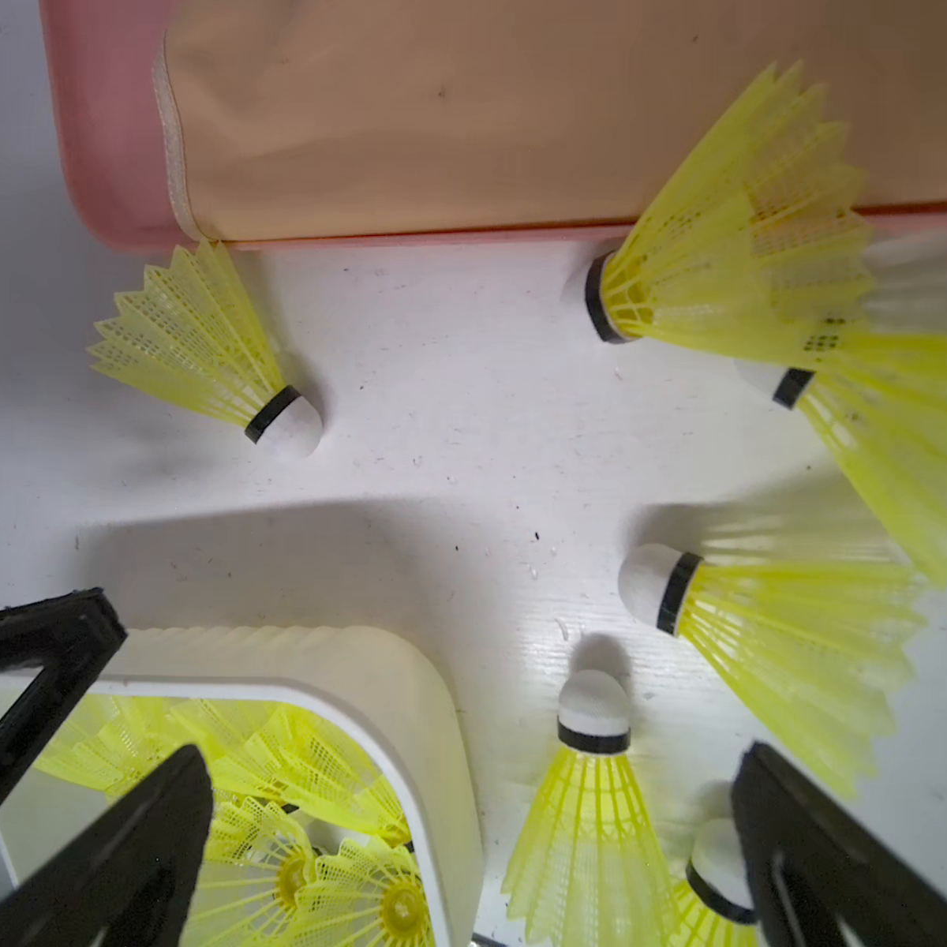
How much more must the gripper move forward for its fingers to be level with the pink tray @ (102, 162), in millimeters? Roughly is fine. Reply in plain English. 201 mm.
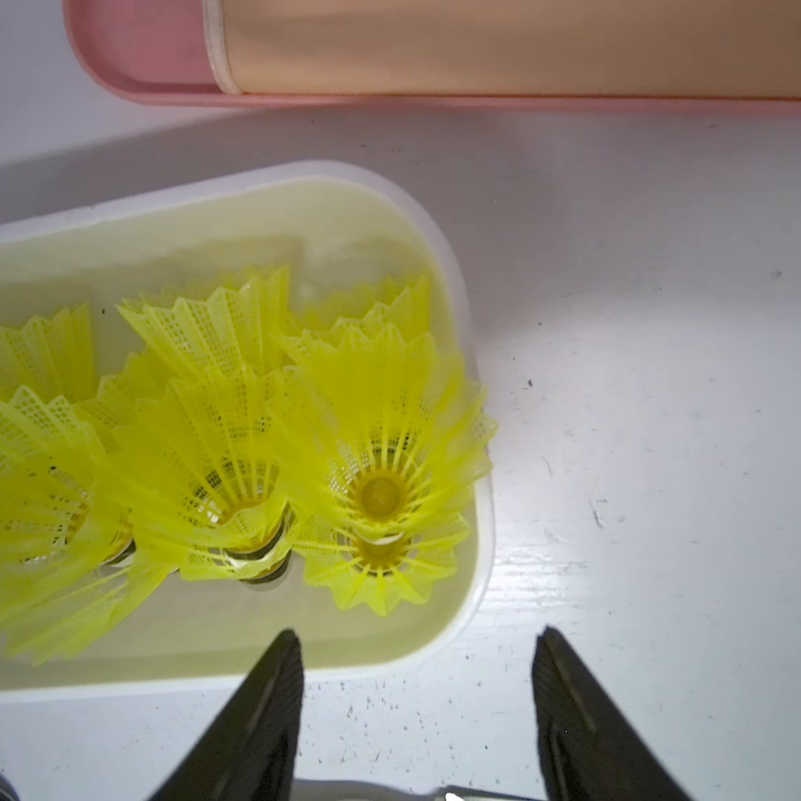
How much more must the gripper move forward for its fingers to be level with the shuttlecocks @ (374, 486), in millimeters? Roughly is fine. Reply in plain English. 58 mm.
